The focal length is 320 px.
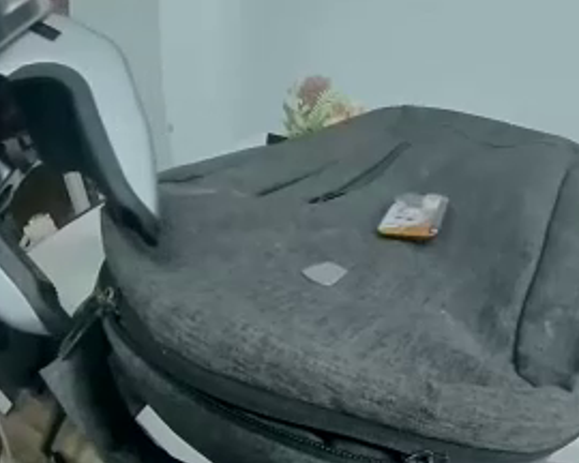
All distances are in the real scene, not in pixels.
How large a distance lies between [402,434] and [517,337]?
0.250 ft

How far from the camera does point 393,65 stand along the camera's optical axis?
0.77m

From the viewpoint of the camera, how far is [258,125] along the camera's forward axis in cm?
101.2

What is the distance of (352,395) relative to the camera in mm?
98

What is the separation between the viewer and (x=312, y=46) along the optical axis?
85.2 centimetres

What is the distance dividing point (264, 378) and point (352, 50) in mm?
866

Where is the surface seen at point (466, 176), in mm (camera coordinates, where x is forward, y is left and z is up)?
(272, -152, 58)

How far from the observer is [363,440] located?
9.1 cm

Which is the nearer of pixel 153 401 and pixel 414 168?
pixel 153 401

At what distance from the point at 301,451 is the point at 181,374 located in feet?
0.18

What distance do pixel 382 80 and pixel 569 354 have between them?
2.707ft

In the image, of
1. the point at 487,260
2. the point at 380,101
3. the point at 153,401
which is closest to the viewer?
the point at 153,401

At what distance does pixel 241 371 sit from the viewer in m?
0.11

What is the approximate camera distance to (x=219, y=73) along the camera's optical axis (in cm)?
100.7

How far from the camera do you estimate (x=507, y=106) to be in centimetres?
66.1

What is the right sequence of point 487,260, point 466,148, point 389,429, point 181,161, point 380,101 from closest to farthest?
point 389,429
point 487,260
point 466,148
point 380,101
point 181,161

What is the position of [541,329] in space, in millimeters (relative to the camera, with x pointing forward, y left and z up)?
(112, -112, -40)

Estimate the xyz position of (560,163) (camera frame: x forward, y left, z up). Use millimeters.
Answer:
(250, -248, 86)

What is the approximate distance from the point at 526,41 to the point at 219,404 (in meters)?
0.86

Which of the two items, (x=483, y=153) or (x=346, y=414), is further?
(x=483, y=153)

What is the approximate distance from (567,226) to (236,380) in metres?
0.22

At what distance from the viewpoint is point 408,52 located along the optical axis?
741 millimetres

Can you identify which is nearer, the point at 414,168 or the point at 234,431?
the point at 234,431
